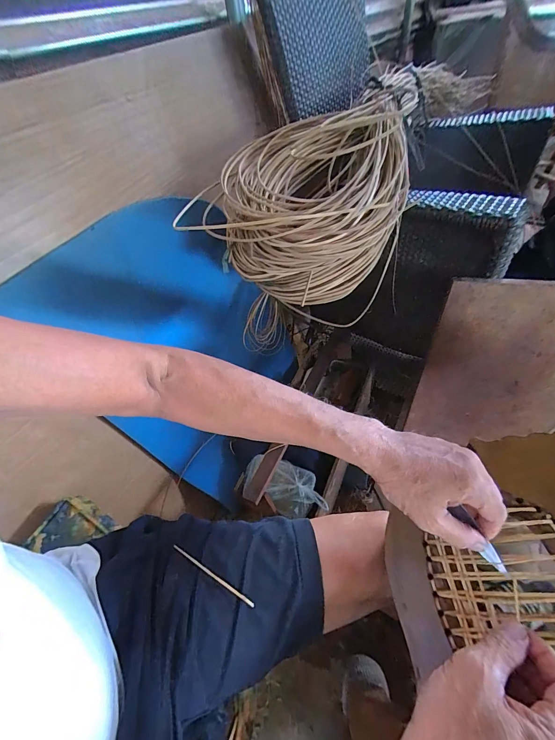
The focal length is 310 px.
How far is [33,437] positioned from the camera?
20.82 inches

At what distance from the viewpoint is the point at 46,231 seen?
51.1 centimetres

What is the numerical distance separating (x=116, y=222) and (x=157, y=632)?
0.64 meters

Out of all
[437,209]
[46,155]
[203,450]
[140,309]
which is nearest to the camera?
[46,155]

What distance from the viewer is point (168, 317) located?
2.325 ft

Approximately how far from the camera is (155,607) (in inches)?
13.69

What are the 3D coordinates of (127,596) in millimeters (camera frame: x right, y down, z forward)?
(-168, 254, 350)

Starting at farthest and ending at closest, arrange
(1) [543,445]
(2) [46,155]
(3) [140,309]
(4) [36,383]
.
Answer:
(3) [140,309]
(2) [46,155]
(1) [543,445]
(4) [36,383]

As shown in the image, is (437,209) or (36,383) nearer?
(36,383)

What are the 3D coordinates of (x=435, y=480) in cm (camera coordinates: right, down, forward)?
(14.1, 9.8, 27.8)

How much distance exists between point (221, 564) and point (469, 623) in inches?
10.18

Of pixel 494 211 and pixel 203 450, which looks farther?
pixel 203 450

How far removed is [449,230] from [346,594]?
65.7cm

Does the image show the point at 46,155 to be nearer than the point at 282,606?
No

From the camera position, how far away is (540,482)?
31.6cm

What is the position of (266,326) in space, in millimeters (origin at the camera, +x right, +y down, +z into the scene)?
(-25, -105, 751)

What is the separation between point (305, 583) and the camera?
374mm

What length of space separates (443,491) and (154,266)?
0.65 m

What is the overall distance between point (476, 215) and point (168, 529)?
2.311 feet

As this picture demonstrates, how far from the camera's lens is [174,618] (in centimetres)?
34.2

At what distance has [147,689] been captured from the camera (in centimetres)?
30.2

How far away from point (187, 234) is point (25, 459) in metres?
0.53

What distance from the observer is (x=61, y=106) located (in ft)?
1.68
